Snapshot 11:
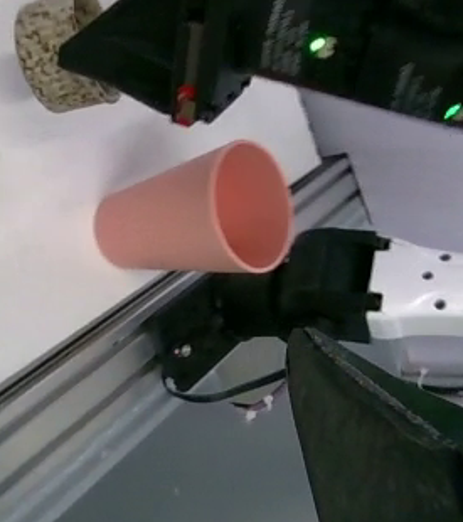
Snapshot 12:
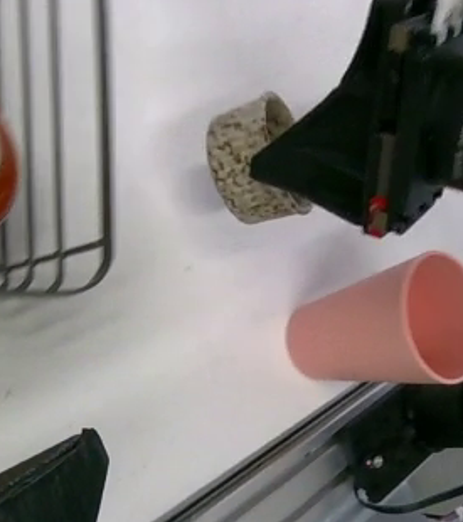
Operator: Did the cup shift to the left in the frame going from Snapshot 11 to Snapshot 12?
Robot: No
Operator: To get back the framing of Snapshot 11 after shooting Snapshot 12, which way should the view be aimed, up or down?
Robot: Down
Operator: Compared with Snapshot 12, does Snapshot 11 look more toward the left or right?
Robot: Right
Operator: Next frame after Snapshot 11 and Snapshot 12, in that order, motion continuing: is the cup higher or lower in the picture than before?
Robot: Lower
